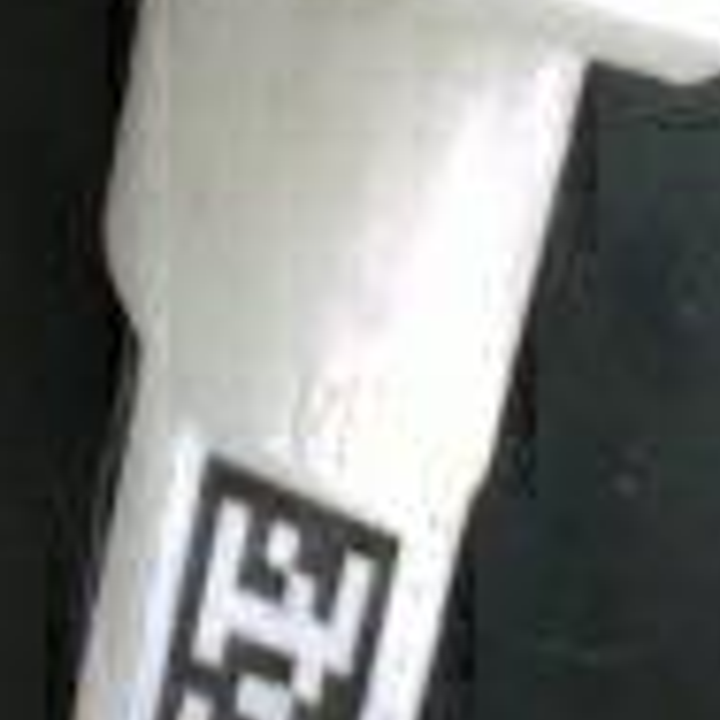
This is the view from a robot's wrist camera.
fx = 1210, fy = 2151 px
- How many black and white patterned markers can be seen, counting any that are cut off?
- There is one black and white patterned marker, partly cut off by the bottom edge.
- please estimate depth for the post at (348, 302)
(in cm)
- 10.7 cm.
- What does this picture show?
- A blurry close-up of a smooth white object with a black and white square-patterned marker on its lower part, set against a dark background.
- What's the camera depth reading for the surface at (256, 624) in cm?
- 11.8 cm.
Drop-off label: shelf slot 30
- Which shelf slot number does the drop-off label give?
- The label gives shelf slot 30.
